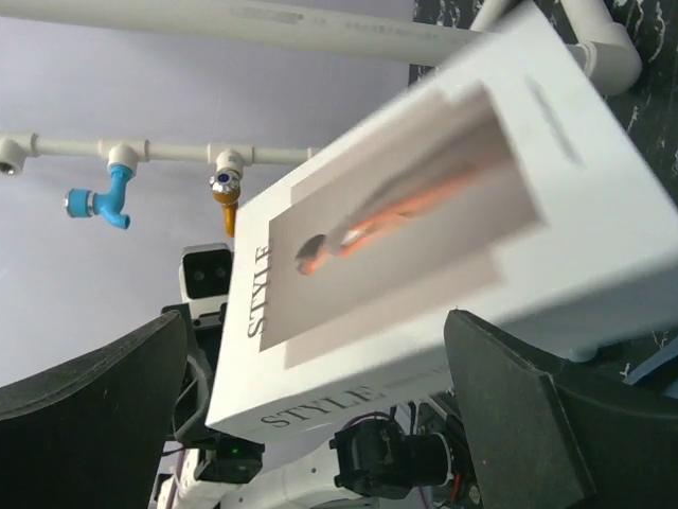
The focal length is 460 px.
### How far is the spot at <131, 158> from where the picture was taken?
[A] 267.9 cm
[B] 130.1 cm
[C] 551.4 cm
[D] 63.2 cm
[D] 63.2 cm

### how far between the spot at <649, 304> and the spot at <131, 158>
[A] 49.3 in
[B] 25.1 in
[B] 25.1 in

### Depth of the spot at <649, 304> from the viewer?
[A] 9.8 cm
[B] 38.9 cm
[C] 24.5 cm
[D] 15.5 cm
[D] 15.5 cm

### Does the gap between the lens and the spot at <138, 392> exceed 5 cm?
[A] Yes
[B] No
[A] Yes

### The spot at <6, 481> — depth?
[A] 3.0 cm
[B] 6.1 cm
[B] 6.1 cm

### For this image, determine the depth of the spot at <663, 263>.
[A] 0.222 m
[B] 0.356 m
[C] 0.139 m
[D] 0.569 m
[C] 0.139 m

